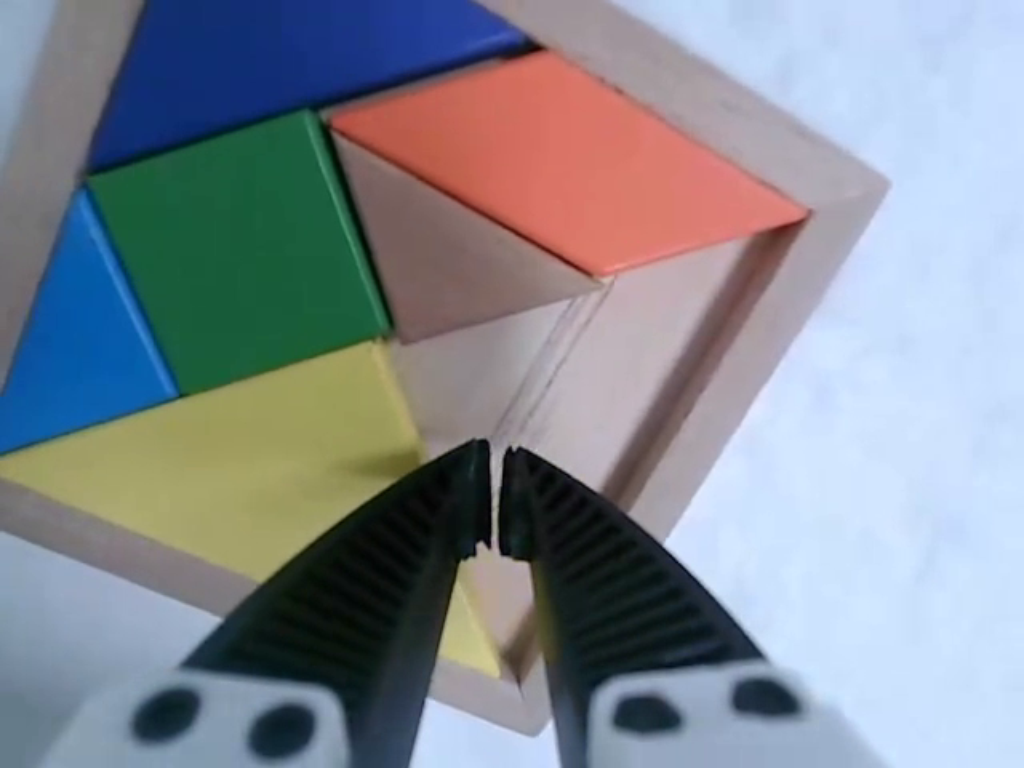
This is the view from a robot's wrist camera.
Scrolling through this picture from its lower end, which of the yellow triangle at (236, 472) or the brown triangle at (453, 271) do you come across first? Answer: the yellow triangle
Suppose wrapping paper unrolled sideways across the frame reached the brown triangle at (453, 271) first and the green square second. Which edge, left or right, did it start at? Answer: right
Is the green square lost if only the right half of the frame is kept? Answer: yes
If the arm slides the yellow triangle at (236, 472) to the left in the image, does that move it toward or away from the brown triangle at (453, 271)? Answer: away from
